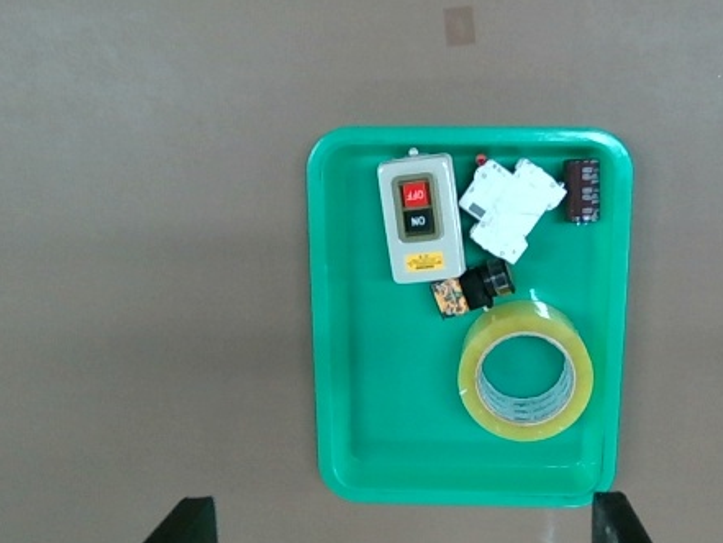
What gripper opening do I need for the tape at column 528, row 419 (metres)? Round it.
0.11 m
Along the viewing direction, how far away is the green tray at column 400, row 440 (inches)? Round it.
23 in
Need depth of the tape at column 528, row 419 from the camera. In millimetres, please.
537 mm
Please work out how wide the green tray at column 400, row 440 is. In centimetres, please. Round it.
26 cm
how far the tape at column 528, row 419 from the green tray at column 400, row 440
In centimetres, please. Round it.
13 cm
